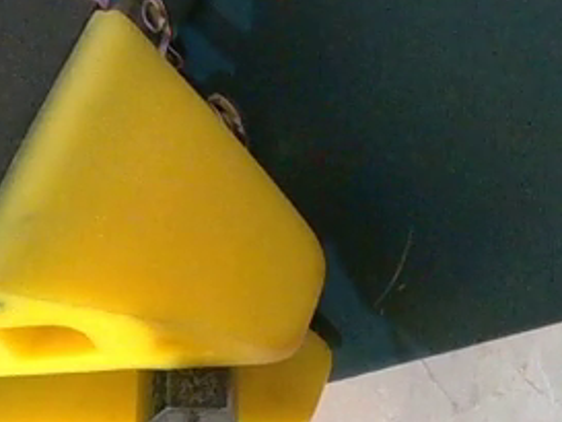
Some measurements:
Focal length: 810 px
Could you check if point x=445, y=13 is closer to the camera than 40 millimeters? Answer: No.
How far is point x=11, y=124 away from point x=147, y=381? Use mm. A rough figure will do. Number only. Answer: 39
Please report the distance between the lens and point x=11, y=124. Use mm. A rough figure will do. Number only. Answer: 87
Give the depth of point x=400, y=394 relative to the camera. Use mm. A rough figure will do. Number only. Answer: 282
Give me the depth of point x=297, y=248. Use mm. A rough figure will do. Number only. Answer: 101
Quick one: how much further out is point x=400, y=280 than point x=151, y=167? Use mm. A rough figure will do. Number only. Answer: 24
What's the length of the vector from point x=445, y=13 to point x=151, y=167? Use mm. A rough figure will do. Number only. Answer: 34
